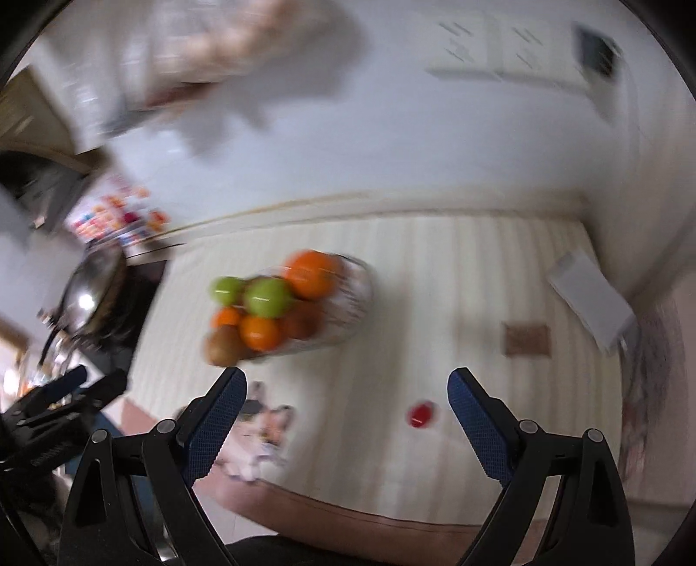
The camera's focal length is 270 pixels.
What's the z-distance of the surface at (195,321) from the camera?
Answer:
~502 millimetres
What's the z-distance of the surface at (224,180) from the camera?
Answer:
~464 millimetres
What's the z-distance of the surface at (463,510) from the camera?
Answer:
~225 millimetres
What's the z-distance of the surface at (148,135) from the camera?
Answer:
~346 millimetres
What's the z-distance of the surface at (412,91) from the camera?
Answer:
~268 millimetres
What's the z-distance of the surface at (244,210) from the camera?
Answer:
~544 millimetres
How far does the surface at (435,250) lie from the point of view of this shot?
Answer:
~410 millimetres
